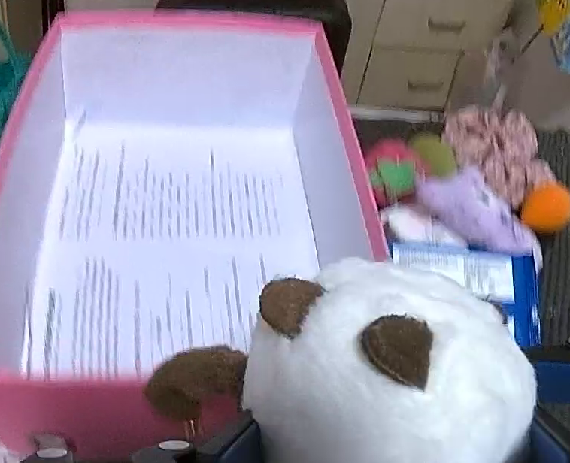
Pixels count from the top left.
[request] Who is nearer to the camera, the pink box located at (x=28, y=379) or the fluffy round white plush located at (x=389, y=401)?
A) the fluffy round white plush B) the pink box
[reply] A
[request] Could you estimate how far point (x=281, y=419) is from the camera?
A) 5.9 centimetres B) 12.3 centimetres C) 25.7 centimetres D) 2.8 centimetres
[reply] B
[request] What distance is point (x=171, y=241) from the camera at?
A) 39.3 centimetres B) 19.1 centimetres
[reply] A
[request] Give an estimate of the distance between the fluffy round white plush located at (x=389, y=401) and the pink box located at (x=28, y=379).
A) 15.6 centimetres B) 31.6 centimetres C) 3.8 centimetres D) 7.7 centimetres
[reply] A
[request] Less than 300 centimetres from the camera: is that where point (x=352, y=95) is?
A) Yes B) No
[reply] A
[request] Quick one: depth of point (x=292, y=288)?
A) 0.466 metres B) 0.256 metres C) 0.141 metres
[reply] C
